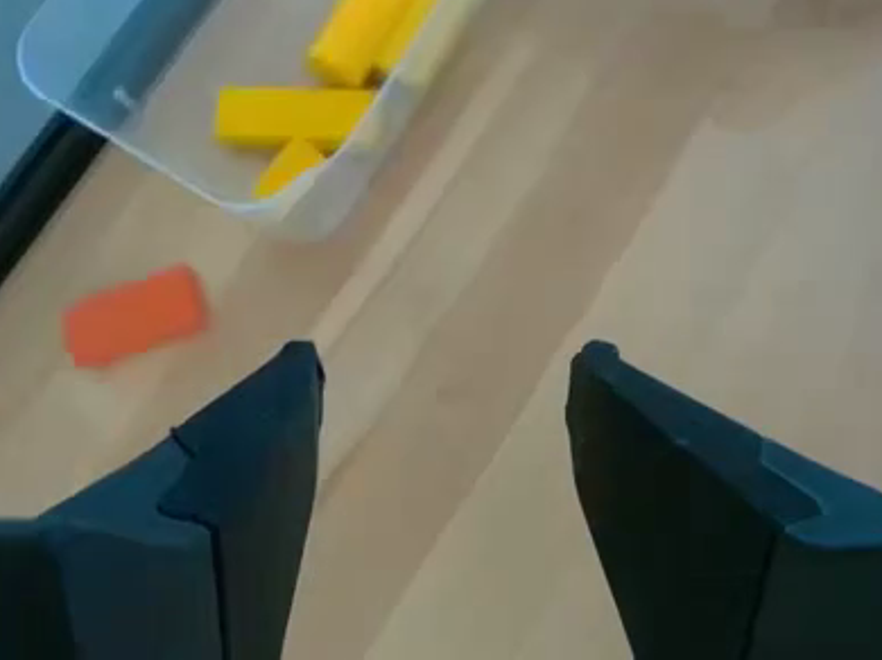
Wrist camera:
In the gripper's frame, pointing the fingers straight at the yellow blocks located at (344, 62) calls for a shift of 2.2 cm left and 2.7 cm up.
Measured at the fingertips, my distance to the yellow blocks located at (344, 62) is 24.6 cm.
